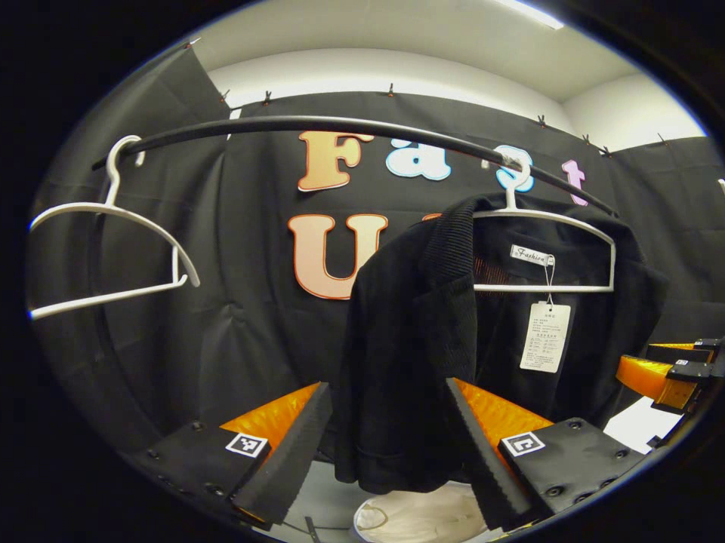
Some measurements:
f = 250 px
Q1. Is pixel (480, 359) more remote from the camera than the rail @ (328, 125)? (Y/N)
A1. Y

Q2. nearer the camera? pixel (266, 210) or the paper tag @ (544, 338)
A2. the paper tag @ (544, 338)

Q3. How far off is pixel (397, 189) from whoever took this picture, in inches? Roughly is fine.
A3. 32 inches

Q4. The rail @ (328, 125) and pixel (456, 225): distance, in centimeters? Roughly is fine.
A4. 18 centimeters

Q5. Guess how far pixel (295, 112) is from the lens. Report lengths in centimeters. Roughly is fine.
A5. 80 centimeters

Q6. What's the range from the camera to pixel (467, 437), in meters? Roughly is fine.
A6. 0.07 meters

